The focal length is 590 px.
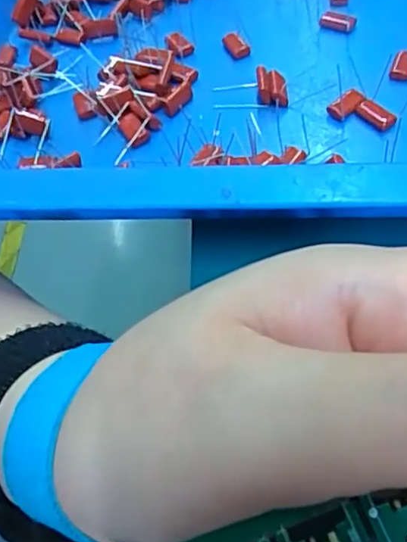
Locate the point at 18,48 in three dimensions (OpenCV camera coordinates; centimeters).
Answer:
(-9.3, -11.3, 31.1)

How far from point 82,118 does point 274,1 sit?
0.119 m

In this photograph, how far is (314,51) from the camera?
0.268 m

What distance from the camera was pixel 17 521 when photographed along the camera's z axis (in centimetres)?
15.9

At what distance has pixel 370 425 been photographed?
0.089 meters

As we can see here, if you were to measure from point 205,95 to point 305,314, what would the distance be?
177 millimetres

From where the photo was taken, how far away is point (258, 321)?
10.9cm

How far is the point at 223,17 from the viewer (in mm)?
296

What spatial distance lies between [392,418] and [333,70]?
20.2 cm

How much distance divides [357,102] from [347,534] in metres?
0.182

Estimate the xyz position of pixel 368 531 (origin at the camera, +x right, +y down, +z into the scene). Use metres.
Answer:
(0.030, 0.047, 0.103)

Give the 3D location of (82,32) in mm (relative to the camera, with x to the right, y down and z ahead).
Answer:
(-60, -120, 304)

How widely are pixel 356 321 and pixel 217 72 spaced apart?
0.190m

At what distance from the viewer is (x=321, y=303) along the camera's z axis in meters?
0.109

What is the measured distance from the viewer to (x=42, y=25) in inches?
12.34

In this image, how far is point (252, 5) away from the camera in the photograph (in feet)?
0.997

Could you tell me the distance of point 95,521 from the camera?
0.121 metres

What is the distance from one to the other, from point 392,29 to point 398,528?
234 millimetres
